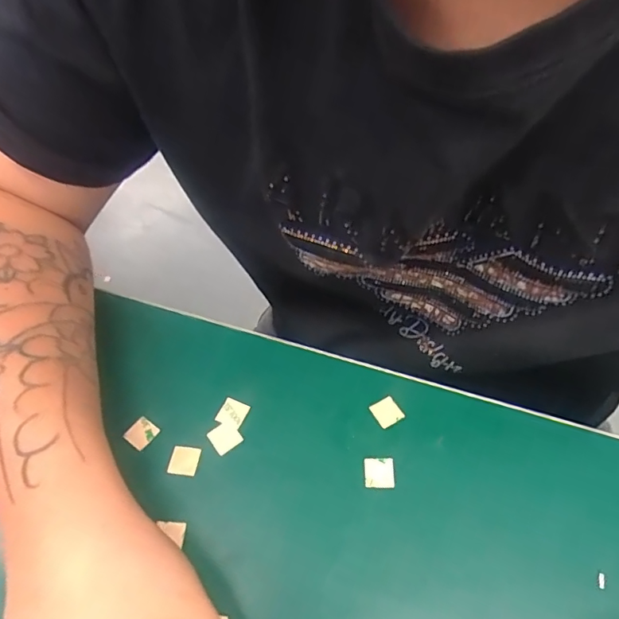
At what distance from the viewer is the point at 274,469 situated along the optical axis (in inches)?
10.62

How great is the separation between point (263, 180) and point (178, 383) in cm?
13.9

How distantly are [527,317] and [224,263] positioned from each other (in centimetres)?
81.6

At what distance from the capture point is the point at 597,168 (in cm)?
17.4

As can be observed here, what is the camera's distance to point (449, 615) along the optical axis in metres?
0.226

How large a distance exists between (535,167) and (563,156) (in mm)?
10

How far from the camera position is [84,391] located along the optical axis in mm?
243

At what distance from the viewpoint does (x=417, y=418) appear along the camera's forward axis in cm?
28.5

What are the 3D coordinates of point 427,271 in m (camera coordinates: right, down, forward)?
(0.067, -0.021, 0.278)

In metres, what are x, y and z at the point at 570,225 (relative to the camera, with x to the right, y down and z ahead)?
(0.102, -0.033, 0.193)

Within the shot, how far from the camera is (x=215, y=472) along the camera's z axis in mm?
269

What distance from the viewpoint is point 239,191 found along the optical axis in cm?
26.1

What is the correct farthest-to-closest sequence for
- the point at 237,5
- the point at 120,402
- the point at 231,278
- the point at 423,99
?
the point at 231,278, the point at 120,402, the point at 237,5, the point at 423,99

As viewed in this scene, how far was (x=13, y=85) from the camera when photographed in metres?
0.243

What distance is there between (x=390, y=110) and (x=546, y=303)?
0.123m

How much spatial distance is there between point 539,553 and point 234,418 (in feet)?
0.569

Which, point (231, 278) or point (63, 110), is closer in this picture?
point (63, 110)

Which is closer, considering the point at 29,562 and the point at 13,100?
the point at 29,562

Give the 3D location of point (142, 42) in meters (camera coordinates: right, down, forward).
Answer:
(-0.072, -0.115, 0.212)

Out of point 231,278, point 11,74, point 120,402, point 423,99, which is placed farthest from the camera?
point 231,278

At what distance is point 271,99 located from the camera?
0.211 meters

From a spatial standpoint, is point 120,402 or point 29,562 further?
point 120,402

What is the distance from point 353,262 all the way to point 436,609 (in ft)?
0.553
